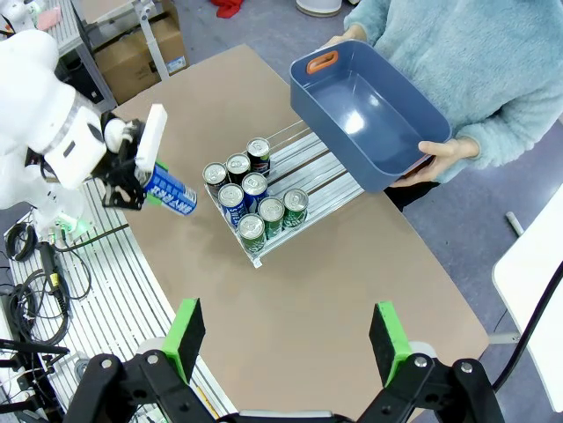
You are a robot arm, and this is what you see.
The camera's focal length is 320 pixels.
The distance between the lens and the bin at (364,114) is 61.0 centimetres.
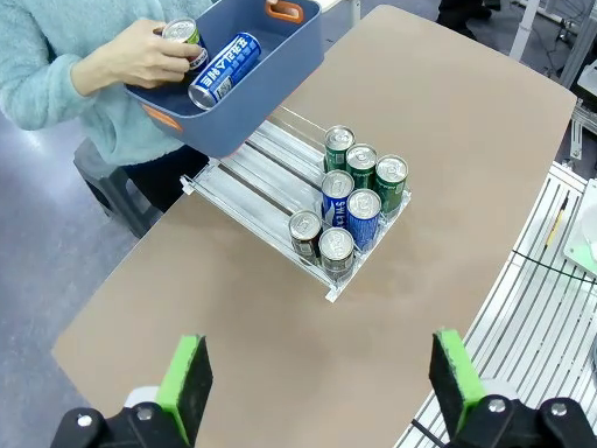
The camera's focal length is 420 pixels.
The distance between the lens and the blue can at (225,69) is 59.6 centimetres.
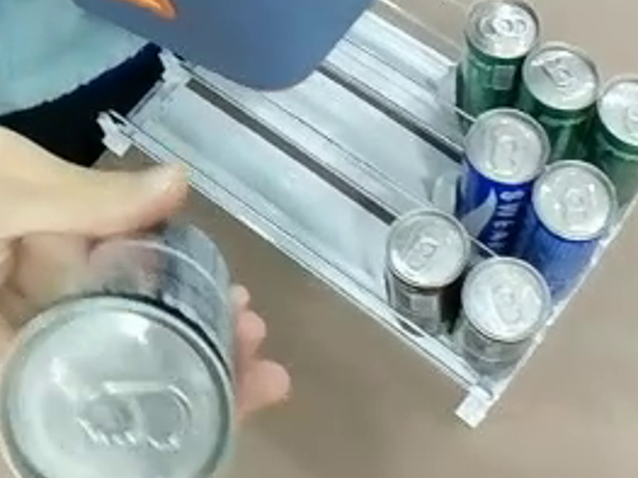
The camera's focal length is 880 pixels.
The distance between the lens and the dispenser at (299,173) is 69.5 centimetres.
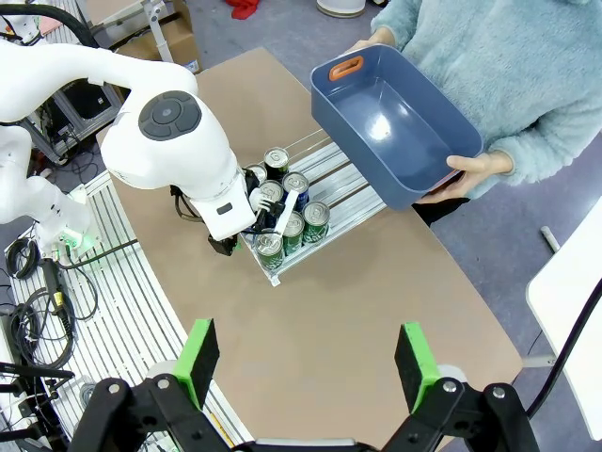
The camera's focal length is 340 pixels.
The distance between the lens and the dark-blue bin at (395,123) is 61.3 centimetres.
